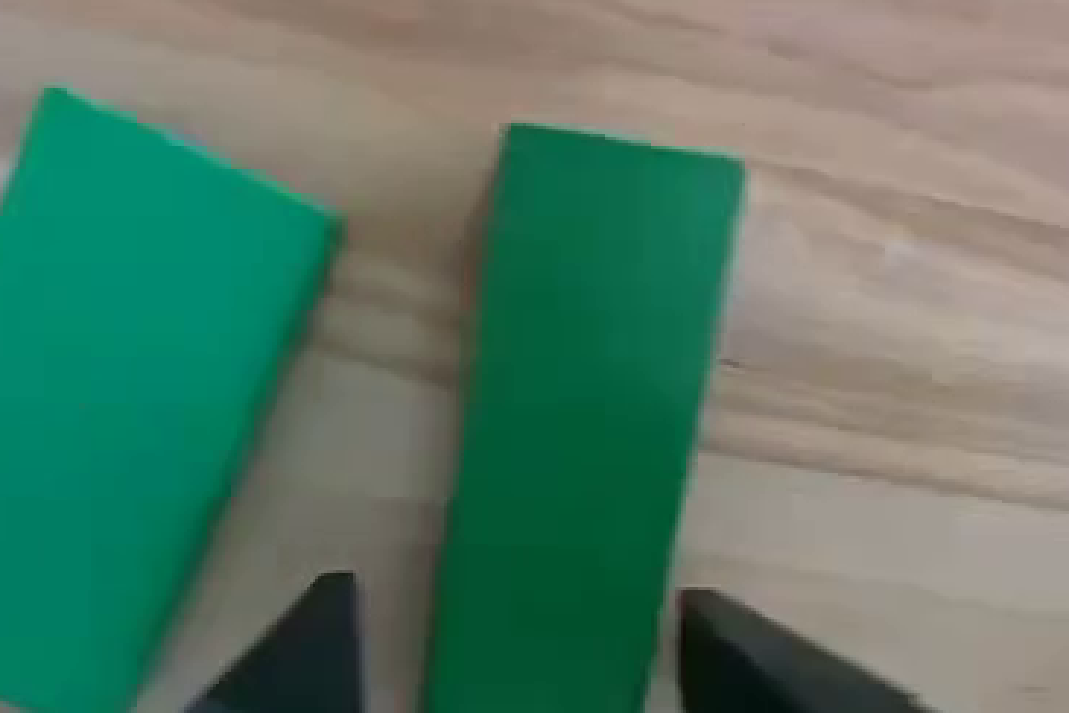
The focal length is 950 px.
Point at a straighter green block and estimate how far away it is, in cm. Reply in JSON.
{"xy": [571, 477], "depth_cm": 9.3}
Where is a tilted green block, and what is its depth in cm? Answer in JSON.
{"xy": [86, 401], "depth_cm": 9.1}
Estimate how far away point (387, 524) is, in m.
0.105
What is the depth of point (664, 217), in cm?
8.8
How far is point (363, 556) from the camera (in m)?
0.106
